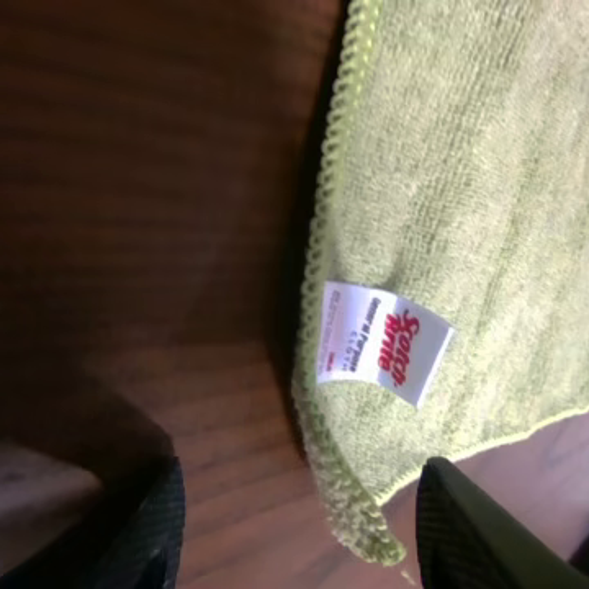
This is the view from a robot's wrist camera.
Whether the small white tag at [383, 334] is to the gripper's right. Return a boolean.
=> true
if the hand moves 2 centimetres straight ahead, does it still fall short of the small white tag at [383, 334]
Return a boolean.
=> true
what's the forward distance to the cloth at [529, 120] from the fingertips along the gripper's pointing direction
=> 7.8 centimetres
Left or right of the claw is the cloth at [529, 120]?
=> right
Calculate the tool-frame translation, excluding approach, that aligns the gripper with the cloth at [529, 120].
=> 6.4 centimetres right and 5.2 centimetres up
